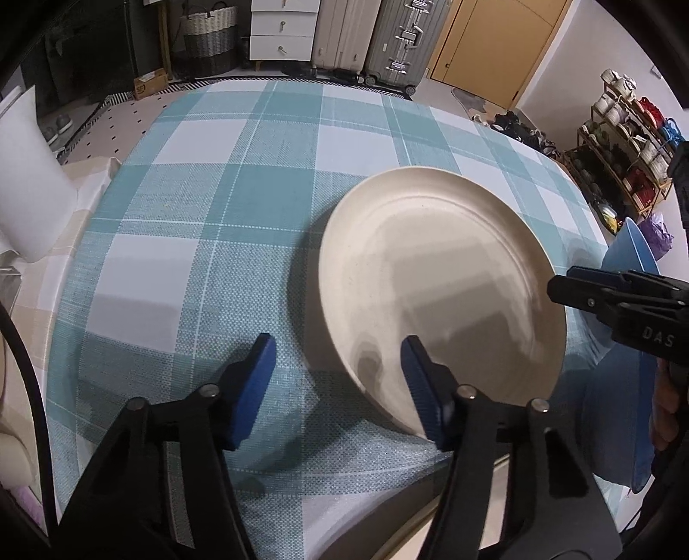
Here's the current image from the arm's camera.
What's the camera depth reading for the cream plate located at (439, 284) in inches? Depth: 7.4 inches.
Estimate the distance that separates the surface at (346, 284) and the surface at (390, 356). In inches, please. About 2.1 inches, straight-line.
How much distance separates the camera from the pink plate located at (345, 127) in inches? This image doesn't seem to have a pink plate in it.
